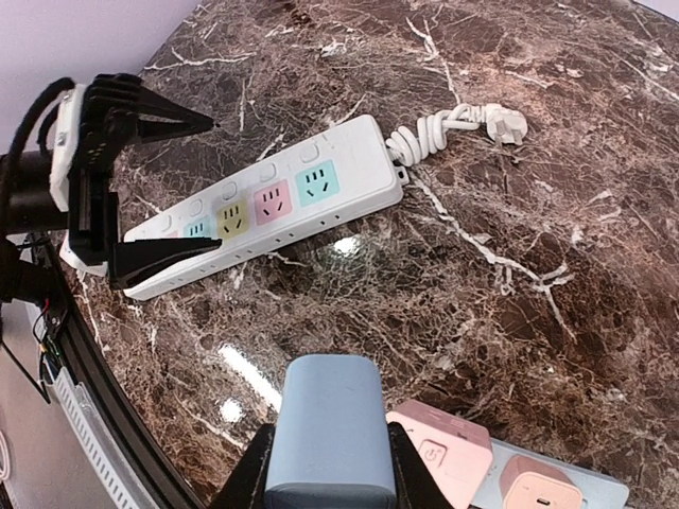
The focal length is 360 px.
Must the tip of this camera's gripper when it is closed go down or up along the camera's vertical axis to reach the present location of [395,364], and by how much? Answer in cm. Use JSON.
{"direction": "down", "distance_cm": 2.7}

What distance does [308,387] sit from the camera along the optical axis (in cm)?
8.6

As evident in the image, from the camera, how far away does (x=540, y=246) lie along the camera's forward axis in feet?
0.778

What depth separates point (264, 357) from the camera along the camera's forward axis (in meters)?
0.296

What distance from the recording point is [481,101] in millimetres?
287

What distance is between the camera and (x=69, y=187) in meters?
0.177

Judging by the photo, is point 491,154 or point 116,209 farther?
point 491,154

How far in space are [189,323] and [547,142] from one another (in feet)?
1.203

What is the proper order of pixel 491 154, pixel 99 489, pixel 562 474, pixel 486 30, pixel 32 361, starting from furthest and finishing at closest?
pixel 32 361 > pixel 99 489 > pixel 486 30 > pixel 491 154 > pixel 562 474

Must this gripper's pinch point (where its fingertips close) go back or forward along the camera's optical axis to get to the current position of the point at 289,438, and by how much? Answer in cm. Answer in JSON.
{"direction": "back", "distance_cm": 2.2}

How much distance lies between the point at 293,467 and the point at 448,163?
0.269 metres

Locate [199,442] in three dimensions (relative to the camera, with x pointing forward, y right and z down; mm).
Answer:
(295, -121, 175)

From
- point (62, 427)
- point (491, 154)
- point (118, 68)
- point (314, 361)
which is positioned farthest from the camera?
point (118, 68)

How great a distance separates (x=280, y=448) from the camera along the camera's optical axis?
0.070 meters

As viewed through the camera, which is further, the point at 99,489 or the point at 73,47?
the point at 73,47

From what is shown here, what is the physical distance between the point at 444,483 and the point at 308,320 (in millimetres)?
172

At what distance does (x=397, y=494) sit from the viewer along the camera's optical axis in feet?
0.216

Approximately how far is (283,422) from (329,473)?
0.019 meters

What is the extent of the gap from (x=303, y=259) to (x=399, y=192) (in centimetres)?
9.7

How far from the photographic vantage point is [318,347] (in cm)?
28.1

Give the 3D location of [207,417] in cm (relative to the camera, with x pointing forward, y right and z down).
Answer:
(30.0, -11.3, 14.9)

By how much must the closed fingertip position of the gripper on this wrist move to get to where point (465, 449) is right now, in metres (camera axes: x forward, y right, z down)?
(0.053, 0.063, 0.039)

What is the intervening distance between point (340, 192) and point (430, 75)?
0.158 metres

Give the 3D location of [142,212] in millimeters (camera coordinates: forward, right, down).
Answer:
(417, -236, -54)

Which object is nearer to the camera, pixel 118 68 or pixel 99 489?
pixel 99 489

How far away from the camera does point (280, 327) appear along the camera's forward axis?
29.8 cm

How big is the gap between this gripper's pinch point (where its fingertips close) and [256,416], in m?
0.217
